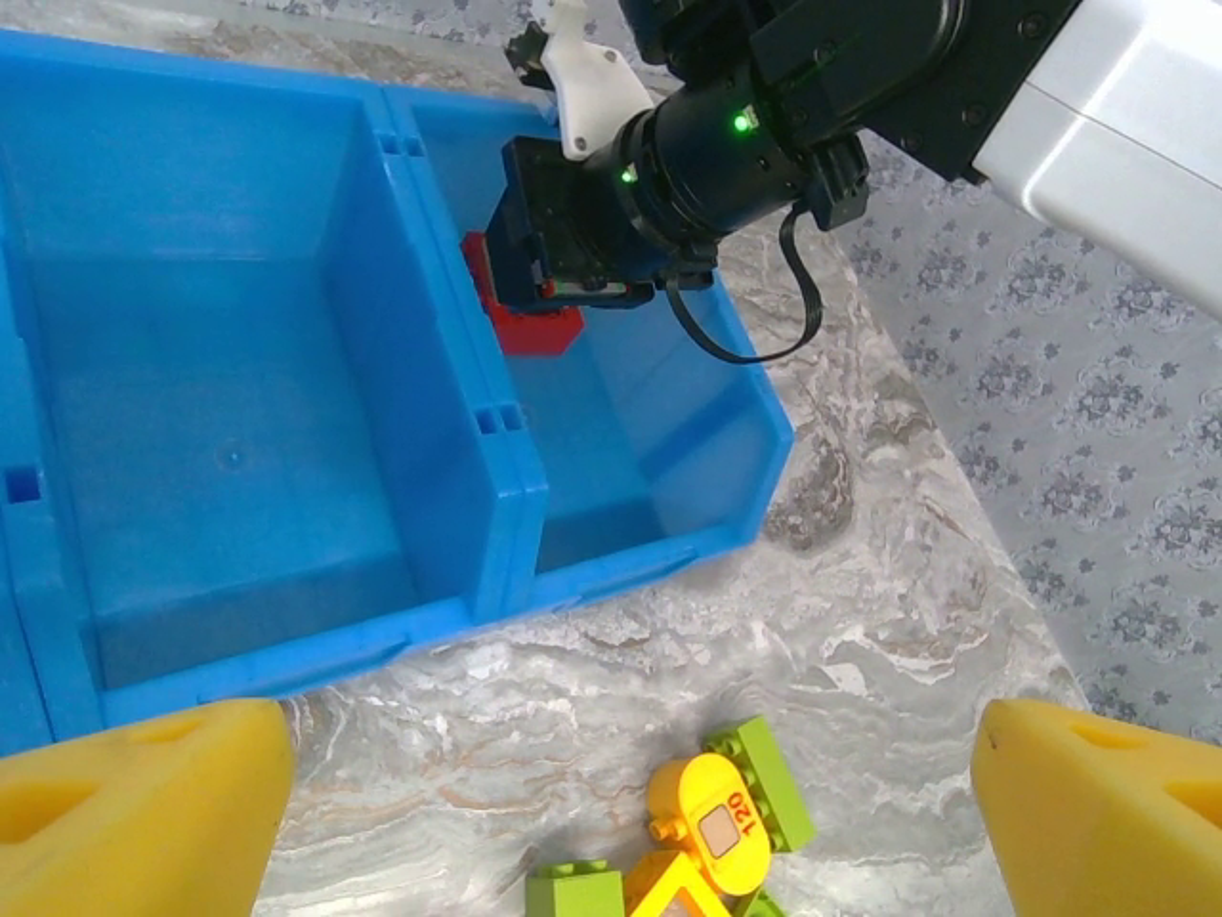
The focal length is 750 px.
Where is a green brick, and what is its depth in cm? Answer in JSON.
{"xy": [774, 780], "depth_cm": 37.3}
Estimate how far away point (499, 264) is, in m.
0.36
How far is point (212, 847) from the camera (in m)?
0.08
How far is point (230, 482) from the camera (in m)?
0.34
